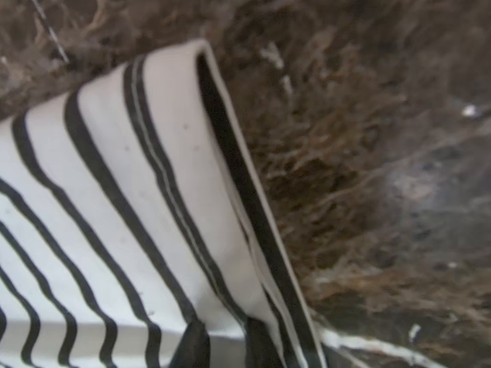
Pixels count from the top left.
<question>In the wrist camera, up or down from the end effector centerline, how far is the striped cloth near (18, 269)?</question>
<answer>Up by 15 millimeters</answer>
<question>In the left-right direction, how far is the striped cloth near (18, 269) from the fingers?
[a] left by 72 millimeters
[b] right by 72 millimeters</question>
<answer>a</answer>
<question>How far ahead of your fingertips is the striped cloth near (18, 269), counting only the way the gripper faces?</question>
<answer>13 millimeters</answer>
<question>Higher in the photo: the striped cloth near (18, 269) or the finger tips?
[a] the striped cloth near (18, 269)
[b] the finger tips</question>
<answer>a</answer>
